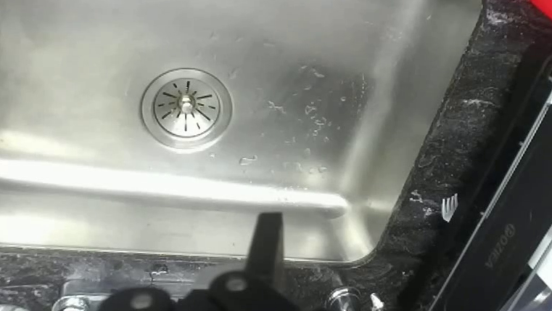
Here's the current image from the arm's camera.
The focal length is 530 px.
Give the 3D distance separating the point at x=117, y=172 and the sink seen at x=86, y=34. roughly 19.3 centimeters
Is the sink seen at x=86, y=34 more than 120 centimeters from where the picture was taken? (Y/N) N
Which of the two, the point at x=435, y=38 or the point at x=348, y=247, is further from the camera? the point at x=348, y=247
